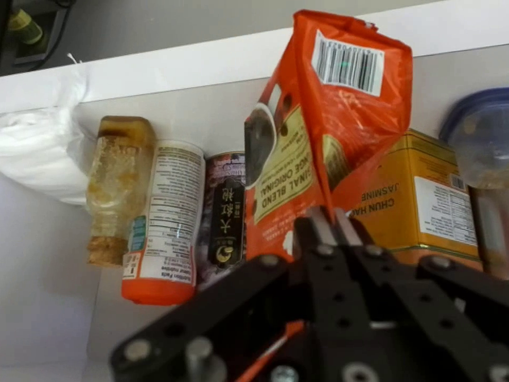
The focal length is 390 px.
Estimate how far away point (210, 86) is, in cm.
27.3
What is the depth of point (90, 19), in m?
0.616
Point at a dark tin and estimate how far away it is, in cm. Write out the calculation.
Position in the image: (222, 223)
Edge pixels: (221, 153), (221, 271)
Size in the image = 271 − 153 = 118 px
Physical size ≈ 11.0 cm
Distance = focal length × physical size ÷ size in the image = 390 × 11.0 ÷ 118 = 36.4 cm
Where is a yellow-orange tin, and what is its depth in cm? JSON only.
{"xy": [434, 207], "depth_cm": 30.6}
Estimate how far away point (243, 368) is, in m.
0.110
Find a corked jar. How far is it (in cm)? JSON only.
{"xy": [116, 185], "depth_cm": 29.9}
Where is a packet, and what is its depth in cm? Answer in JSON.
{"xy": [280, 185], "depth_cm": 18.7}
